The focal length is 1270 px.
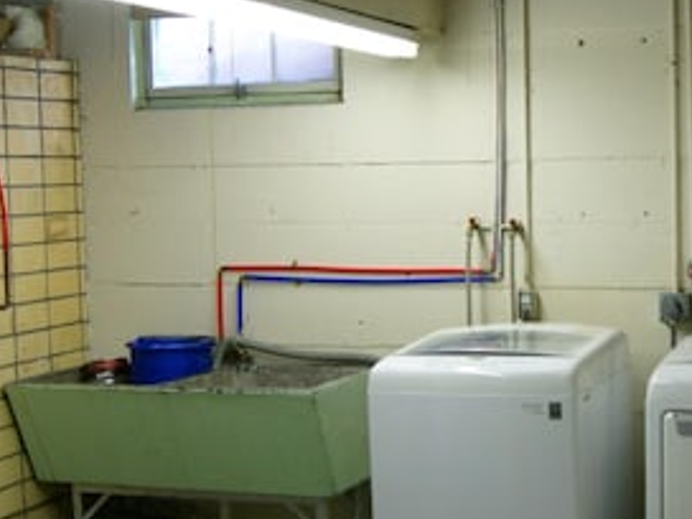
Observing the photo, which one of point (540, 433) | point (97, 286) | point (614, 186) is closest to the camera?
point (540, 433)

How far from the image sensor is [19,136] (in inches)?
205

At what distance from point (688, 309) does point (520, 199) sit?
78 centimetres

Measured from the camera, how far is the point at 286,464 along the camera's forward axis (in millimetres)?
4644

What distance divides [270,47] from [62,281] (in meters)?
1.31

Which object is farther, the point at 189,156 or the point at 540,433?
the point at 189,156

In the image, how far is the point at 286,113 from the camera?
521cm

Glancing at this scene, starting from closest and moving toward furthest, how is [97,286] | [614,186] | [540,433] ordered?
[540,433] → [614,186] → [97,286]

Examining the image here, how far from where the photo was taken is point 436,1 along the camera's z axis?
4.86m

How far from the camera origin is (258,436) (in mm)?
4622

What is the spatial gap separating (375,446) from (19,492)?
1.76 meters

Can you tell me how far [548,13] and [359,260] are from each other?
1.23m

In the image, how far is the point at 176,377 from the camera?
5.20 m

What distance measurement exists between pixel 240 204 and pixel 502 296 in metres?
1.18

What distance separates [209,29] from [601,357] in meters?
2.22

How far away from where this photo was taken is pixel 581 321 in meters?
4.77

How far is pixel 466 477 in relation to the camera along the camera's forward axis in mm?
4025

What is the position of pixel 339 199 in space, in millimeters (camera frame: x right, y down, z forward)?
(-21, -240, 5159)

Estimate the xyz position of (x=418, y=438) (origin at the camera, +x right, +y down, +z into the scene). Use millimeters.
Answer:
(233, 575, 4078)

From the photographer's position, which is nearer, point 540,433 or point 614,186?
point 540,433

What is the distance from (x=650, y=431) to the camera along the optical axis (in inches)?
151

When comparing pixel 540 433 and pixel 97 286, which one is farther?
pixel 97 286

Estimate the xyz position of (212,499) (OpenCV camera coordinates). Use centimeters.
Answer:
(-53, 96, 521)
